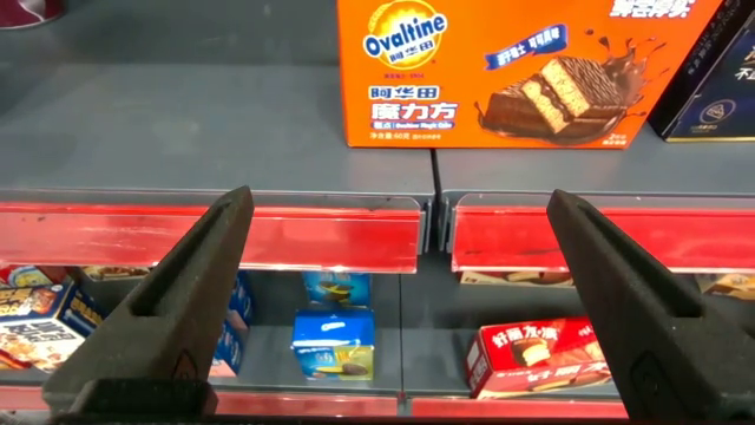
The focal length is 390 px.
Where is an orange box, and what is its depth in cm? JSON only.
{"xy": [484, 72], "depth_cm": 19.8}
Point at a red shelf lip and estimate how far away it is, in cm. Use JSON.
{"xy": [342, 240], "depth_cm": 21.8}
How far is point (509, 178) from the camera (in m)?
0.221
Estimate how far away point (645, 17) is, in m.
0.175
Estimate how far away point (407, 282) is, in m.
0.634
